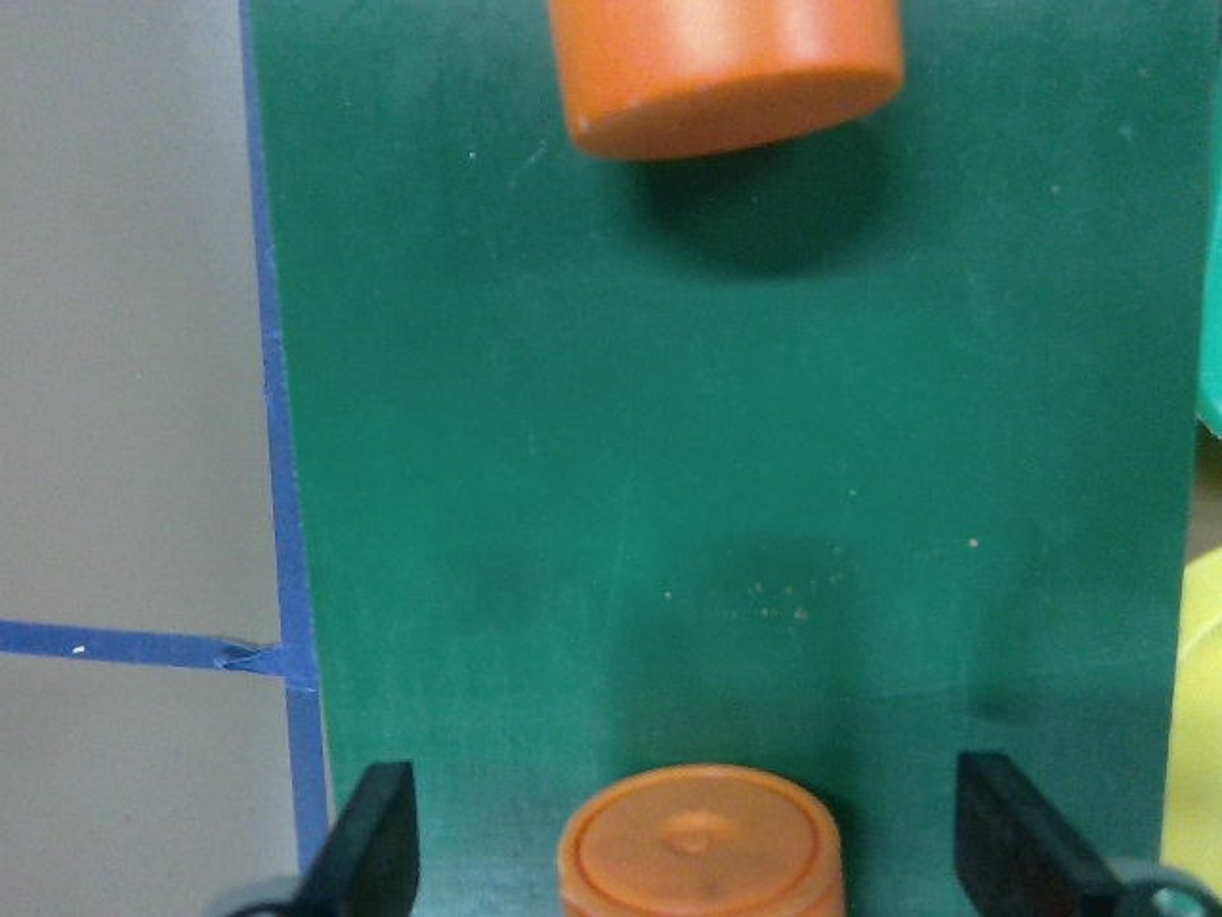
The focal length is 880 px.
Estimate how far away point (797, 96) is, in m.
0.113
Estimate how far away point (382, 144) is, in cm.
14.2
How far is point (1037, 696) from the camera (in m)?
0.148
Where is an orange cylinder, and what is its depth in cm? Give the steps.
Position in the image: (663, 77)
Opposite edges: (560, 80), (902, 80)
Size in pixels = 902 - 560 = 342 px
Physical size ~ 4.4 cm
Depth = focal length * physical size / size in pixels = 880 * 4.4 / 342 = 11.3 cm
